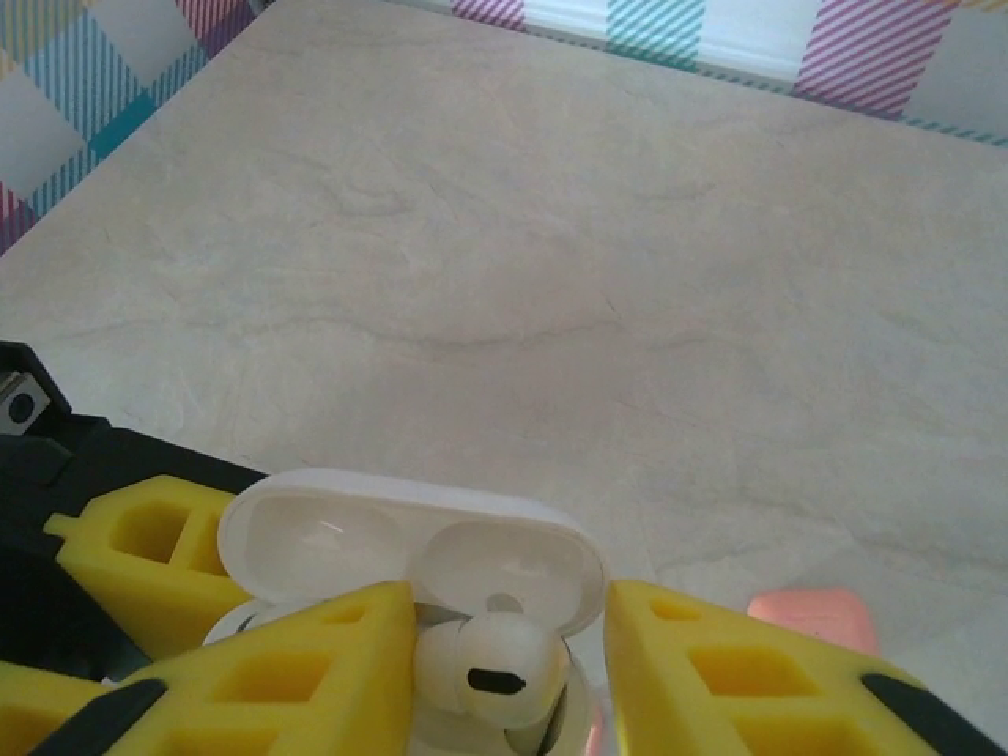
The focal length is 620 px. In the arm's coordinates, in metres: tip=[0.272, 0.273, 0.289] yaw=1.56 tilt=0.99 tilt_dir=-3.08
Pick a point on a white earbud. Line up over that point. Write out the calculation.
White earbud: pixel (492, 665)
Spot straight below the gripper: (506, 613)
Error right in the picture ~ -0.002 m
Error up in the picture ~ -0.008 m
Picture right, in the arm's axes = (cos(yaw), sin(yaw)) = (cos(1.56), sin(1.56)) = (0.011, 1.000)
Picture up, in the arm's axes = (-sin(yaw), cos(yaw)) = (-1.000, 0.011)
Move = error right * picture right + error up * picture up = -0.002 * (0.011, 1.000) + (-0.008) * (-1.000, 0.011) = (0.008, -0.002) m
Goal = tip + move = (0.272, 0.273) + (0.008, -0.002) = (0.280, 0.271) m
Distance to move = sqrt(0.008**2 + (-0.002)**2) = 0.008 m
Already lined up (within 0.02 m)? 0.008 < 0.02, so yes
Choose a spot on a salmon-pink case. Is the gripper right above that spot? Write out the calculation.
Salmon-pink case: pixel (811, 615)
Spot straight below the gripper: (506, 613)
Error right in the picture ~ 0.131 m
Error up in the picture ~ 0.036 m
Picture right, in the arm's axes = (cos(yaw), sin(yaw)) = (cos(1.56), sin(1.56)) = (0.011, 1.000)
Picture up, in the arm's axes = (-sin(yaw), cos(yaw)) = (-1.000, 0.011)
Move = error right * picture right + error up * picture up = 0.131 * (0.011, 1.000) + 0.036 * (-1.000, 0.011) = (-0.035, 0.131) m
Goal = tip + move = (0.272, 0.273) + (-0.035, 0.131) = (0.237, 0.404) m
Distance to move = sqrt((-0.035)**2 + 0.131**2) = 0.136 m
Lined up (within 0.02 m)? 0.136 >= 0.02, so no
